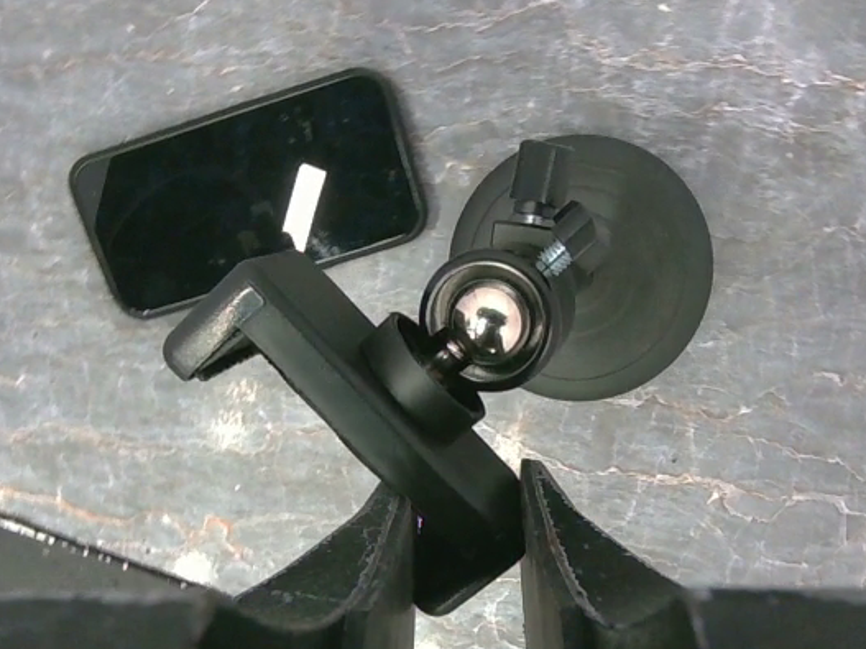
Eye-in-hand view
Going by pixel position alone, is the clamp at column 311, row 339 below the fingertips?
no
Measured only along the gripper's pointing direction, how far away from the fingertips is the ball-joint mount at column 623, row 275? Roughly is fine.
0.13 m
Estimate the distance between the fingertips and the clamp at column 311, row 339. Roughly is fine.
0.06 m
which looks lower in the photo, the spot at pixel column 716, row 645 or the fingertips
the spot at pixel column 716, row 645
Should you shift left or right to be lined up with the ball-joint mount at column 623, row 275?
right
